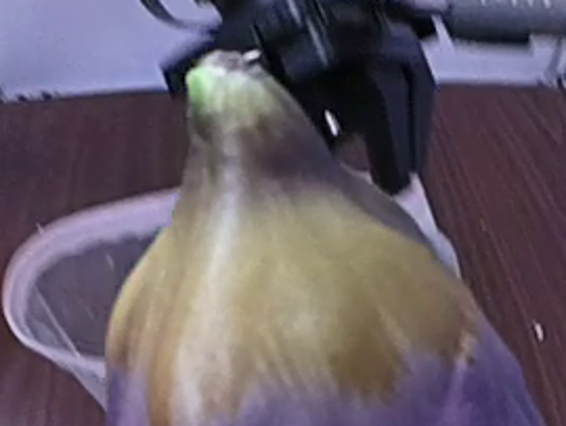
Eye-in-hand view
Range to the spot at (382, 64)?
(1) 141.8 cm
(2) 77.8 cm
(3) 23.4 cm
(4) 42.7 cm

3

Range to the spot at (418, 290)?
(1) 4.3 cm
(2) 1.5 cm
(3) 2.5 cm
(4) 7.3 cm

4

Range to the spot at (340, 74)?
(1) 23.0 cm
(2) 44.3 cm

1

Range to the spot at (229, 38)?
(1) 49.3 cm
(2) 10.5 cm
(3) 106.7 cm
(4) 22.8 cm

4

